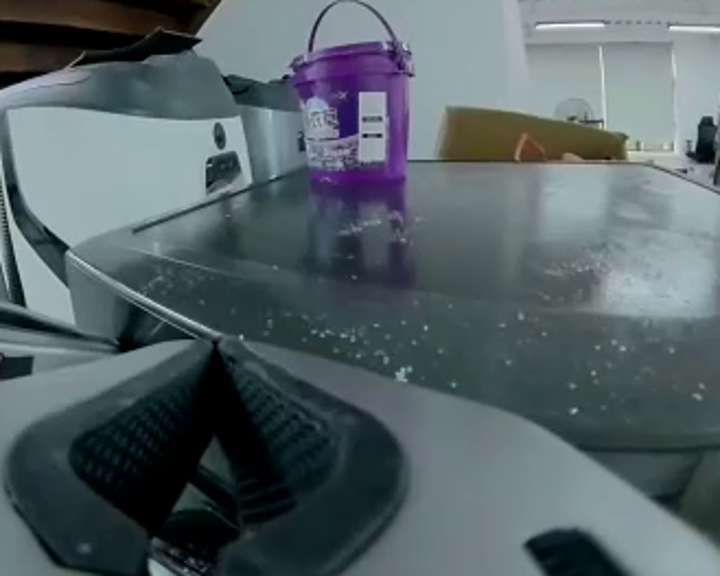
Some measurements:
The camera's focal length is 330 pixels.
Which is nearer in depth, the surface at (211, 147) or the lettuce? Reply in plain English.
I can't see the lettuce here.
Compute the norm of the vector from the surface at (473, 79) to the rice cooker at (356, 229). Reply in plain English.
I can't find the rice cooker in this picture.
What depth would a depth sensor at the camera report for the purple bucket? Reply in plain English.
The purple bucket lies at roughly 0.365 meters from the camera.
